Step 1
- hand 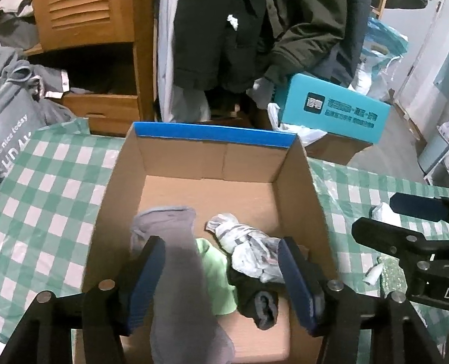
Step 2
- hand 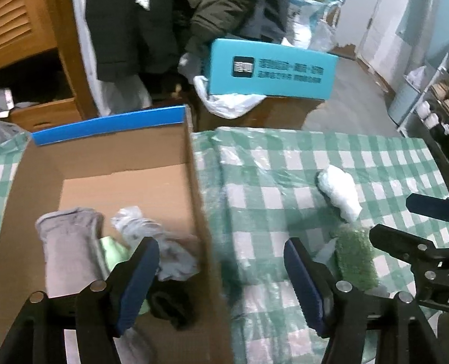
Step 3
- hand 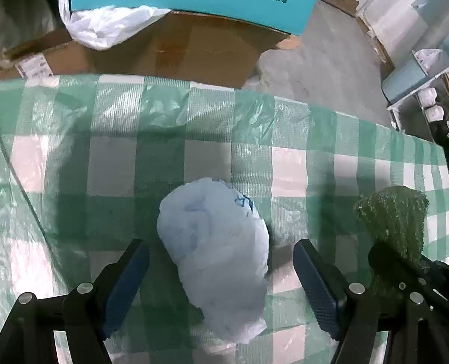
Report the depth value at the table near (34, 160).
The table near (34, 160) sits about 10.4 cm away.
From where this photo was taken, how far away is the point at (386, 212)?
Roughly 11.8 cm.
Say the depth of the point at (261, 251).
Close to 10.7 cm.
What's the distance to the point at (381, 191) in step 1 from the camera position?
Close to 40.8 cm.
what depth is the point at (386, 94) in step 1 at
Maybe 55.6 cm.
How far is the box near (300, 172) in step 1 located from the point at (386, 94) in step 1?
Close to 57.5 cm.
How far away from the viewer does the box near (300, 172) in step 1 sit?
The box near (300, 172) in step 1 sits about 28.0 cm away.
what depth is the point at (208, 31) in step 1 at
Around 45.5 cm.
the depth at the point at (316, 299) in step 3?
8.1 cm from the camera.
